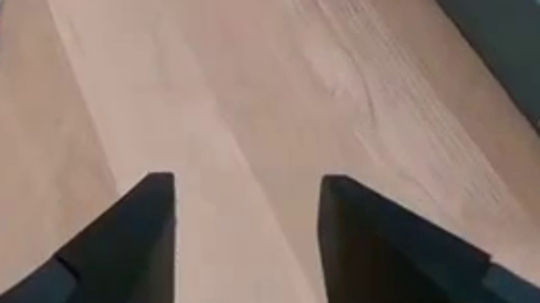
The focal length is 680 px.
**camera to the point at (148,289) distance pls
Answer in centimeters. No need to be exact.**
7 centimeters

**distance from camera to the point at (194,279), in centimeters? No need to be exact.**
21 centimeters

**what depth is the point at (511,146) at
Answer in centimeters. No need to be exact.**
28 centimeters

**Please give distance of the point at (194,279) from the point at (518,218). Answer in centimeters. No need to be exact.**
12 centimeters

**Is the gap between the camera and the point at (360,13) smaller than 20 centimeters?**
no

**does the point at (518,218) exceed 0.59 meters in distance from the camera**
no

